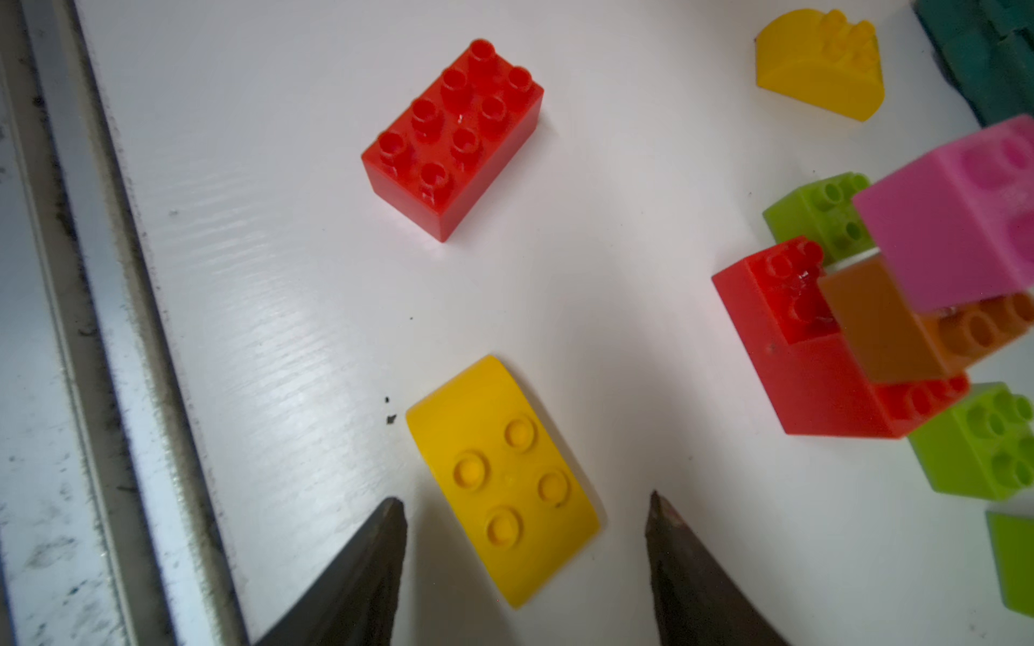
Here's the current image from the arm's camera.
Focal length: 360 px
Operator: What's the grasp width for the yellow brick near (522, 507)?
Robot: Somewhere near 3.2 cm.
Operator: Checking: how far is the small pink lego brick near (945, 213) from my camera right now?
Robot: About 7.8 cm from the camera.
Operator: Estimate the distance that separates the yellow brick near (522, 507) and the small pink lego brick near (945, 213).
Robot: Estimated: 11.7 cm.
